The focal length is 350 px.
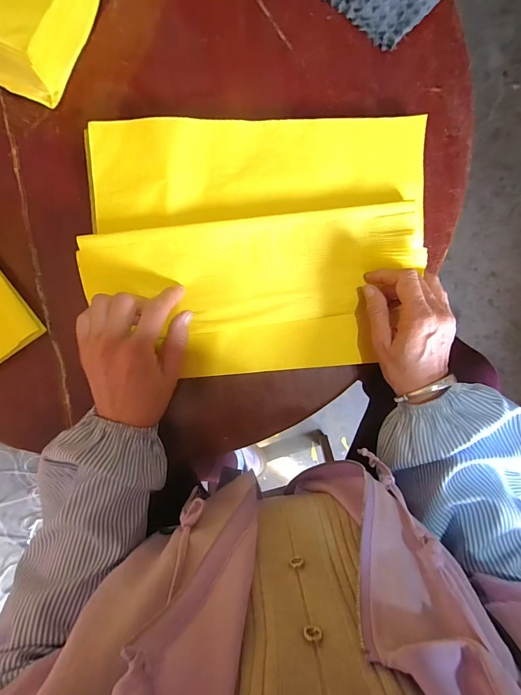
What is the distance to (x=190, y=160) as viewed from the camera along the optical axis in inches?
14.03

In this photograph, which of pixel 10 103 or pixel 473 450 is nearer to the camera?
pixel 473 450

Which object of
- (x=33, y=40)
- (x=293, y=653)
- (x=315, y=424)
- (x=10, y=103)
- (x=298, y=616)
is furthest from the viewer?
(x=315, y=424)

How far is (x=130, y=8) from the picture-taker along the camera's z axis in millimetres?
359

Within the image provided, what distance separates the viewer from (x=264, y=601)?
0.219m

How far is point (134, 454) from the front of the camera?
31.5 centimetres

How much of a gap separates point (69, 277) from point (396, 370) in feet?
1.196

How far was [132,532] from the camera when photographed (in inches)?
12.45

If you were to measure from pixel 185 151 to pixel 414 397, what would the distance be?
34.0 centimetres

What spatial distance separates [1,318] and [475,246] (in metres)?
1.085

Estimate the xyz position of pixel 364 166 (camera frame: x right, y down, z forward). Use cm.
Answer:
(11.5, -20.0, 38.2)

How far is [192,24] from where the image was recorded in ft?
1.206

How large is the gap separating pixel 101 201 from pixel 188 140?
0.108 m

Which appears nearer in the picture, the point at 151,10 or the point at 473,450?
the point at 473,450

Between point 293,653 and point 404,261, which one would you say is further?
point 404,261

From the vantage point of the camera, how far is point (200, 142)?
353 mm

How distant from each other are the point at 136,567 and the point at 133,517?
1.94 inches

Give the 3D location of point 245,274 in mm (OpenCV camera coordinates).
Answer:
(-16, -77, 368)

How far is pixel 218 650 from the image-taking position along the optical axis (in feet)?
0.609

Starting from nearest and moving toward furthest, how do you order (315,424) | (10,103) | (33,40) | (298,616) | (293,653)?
(293,653) → (298,616) → (33,40) → (10,103) → (315,424)

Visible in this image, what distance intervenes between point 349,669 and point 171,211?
38.8 cm

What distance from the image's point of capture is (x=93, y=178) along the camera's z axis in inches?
13.95

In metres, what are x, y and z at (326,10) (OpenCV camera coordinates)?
(0.072, -0.367, 0.376)
